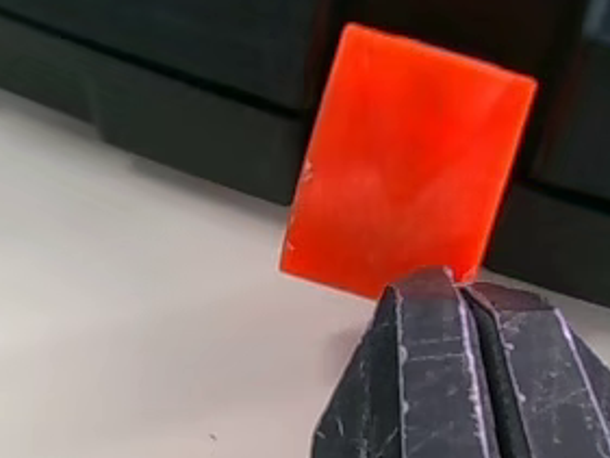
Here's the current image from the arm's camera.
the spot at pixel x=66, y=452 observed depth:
12.6 centimetres
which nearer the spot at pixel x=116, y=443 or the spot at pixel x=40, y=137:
the spot at pixel x=116, y=443
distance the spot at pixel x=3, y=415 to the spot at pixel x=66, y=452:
1.1 centimetres
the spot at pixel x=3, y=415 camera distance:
13.0 centimetres
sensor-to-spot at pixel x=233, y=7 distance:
12.8 centimetres
